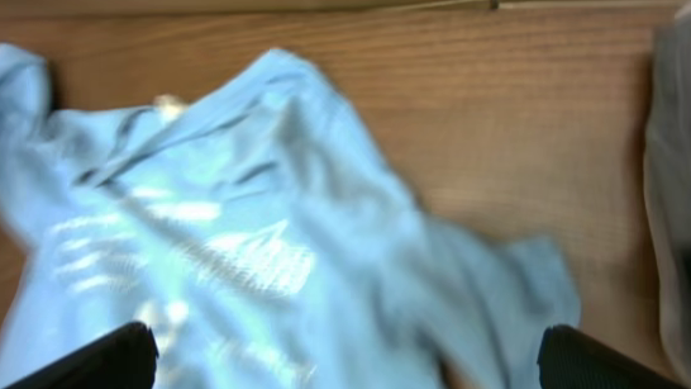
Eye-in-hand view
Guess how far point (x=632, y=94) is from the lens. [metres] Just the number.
0.247
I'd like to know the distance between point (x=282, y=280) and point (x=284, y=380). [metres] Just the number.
0.071
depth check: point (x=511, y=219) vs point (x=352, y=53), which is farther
point (x=352, y=53)
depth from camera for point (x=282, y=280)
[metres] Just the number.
0.307
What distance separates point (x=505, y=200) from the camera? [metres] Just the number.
0.263
